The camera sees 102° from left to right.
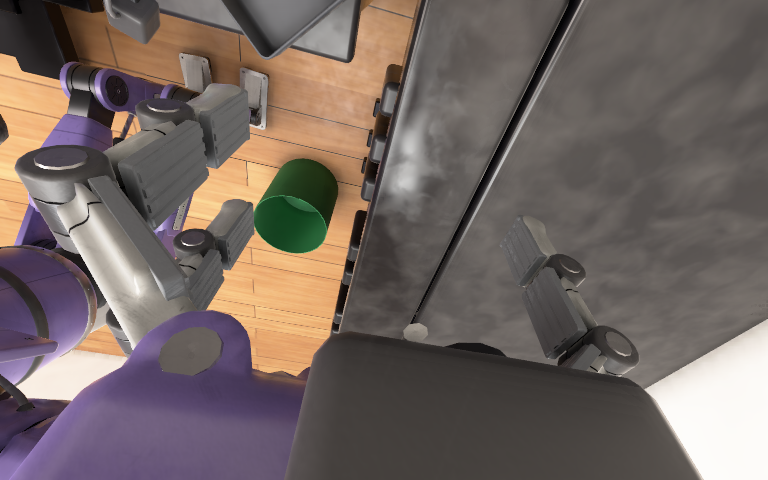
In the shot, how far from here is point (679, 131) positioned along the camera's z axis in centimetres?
30.7

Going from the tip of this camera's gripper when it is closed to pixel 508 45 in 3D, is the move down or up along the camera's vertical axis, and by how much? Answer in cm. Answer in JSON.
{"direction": "up", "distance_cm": 15.3}

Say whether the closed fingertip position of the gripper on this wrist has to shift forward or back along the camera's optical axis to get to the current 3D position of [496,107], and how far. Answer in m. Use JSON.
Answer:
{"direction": "forward", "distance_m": 0.156}

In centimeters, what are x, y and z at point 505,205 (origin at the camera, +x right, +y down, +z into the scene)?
(14.4, -4.1, 37.1)

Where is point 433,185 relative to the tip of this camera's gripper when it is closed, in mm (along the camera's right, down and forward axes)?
(57, -46, 216)

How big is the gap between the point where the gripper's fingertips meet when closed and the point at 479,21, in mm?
216

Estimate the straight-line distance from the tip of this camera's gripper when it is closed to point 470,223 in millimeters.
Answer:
260

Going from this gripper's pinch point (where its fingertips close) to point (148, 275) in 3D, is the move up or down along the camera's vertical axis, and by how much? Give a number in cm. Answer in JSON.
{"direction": "down", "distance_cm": 2.5}

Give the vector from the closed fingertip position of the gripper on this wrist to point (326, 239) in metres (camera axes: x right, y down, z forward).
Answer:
(-0.300, 0.016, 1.466)

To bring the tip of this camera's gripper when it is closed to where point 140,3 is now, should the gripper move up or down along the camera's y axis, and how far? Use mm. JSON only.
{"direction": "up", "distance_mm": 142}

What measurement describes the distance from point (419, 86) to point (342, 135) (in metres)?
1.017

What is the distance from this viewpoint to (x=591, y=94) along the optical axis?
0.289 metres

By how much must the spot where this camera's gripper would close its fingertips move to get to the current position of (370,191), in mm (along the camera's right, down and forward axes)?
(-19, -44, 248)

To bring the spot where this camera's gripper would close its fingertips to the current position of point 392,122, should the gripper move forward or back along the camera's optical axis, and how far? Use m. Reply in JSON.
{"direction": "forward", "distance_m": 0.173}

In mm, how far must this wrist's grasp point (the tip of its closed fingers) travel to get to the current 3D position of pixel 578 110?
258

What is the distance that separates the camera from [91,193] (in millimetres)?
63

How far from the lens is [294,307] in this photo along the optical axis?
2.003 meters

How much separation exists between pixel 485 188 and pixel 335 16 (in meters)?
0.270

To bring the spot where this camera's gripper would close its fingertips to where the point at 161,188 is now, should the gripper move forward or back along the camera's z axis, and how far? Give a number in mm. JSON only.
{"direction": "back", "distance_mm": 70}

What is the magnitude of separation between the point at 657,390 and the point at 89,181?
877 millimetres
